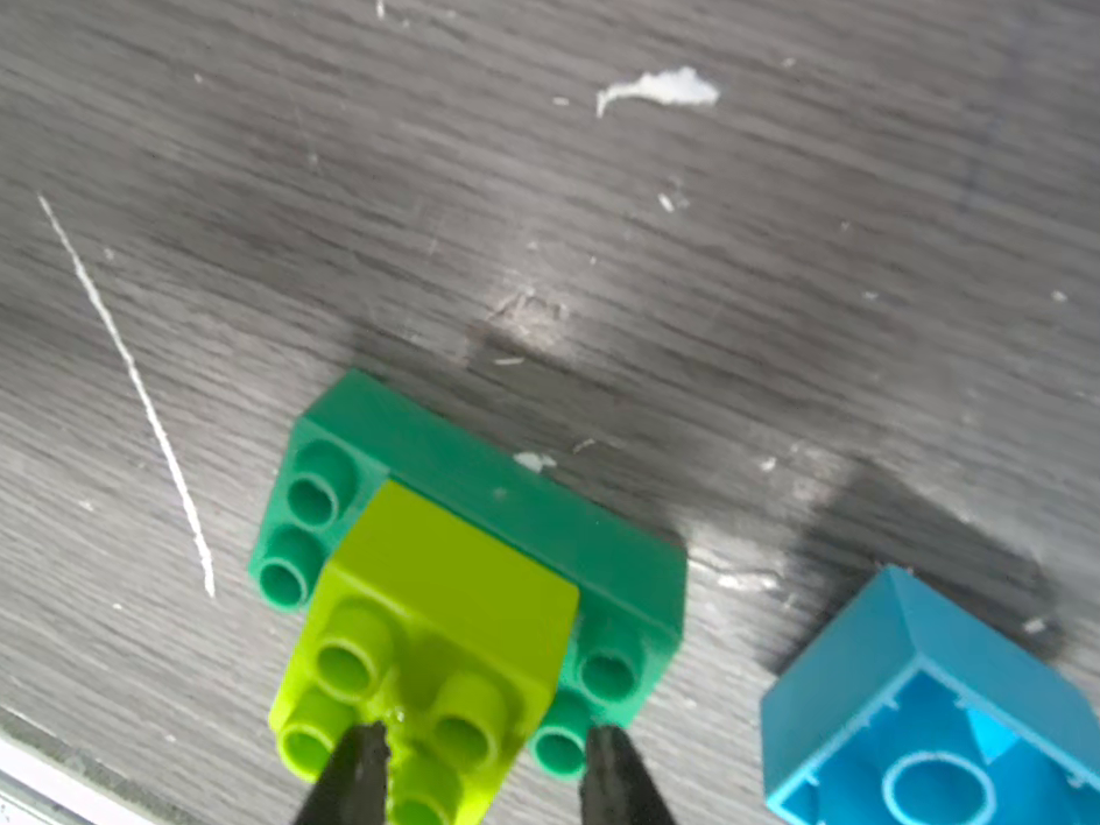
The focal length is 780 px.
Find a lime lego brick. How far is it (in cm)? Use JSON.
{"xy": [435, 637], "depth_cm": 9.8}
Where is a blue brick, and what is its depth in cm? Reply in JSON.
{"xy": [939, 759], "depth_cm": 10.6}
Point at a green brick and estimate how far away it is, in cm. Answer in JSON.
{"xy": [365, 438], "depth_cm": 11.7}
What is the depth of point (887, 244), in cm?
10.3
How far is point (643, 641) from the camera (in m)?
0.110
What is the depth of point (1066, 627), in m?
0.112
